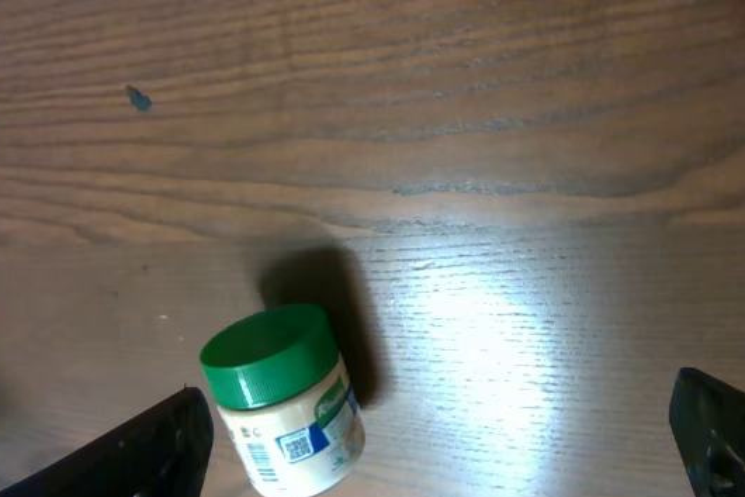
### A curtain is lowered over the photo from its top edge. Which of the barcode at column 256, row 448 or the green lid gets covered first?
the green lid

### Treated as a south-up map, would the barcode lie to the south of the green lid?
no

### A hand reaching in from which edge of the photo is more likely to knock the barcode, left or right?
left

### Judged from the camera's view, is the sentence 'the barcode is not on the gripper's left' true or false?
false

